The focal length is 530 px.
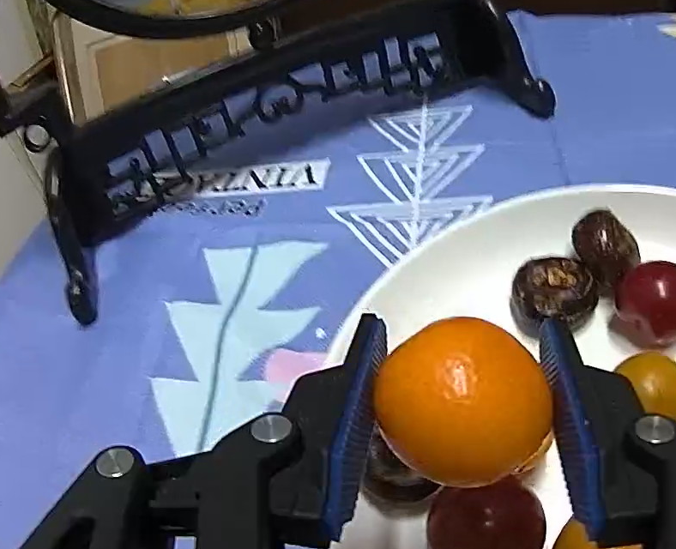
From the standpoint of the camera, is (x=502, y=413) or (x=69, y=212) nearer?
(x=502, y=413)

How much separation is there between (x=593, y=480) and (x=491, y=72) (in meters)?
0.397

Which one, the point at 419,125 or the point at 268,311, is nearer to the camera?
the point at 268,311

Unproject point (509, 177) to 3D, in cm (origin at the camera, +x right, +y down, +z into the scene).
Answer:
(11.2, -6.4, 32.9)

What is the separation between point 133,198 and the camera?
379mm

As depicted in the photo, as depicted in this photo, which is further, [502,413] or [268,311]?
[268,311]

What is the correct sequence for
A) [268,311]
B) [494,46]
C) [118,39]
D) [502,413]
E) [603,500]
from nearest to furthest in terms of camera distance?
[603,500] < [502,413] < [268,311] < [494,46] < [118,39]

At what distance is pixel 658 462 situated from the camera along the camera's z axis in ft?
0.212

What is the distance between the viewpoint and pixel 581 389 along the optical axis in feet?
0.283

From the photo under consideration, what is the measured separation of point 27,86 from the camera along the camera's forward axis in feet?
3.723

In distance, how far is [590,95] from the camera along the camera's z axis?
37.0 centimetres

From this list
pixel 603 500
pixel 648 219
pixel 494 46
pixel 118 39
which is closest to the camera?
pixel 603 500

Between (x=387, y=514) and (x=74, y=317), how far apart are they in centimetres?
24.6

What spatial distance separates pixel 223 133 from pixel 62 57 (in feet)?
3.583

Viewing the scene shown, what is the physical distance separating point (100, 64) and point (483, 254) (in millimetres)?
1224

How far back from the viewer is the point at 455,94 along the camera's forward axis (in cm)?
42.0

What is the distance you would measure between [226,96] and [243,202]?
76 millimetres

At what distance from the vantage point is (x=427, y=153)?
0.367 m

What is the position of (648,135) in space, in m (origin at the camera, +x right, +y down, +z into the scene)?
(0.220, -0.097, 0.320)

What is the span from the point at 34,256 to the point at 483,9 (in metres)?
0.419

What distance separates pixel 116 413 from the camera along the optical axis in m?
0.273

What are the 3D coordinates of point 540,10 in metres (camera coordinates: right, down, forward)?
(0.401, -0.541, 0.924)

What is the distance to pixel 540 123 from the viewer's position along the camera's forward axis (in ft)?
1.192
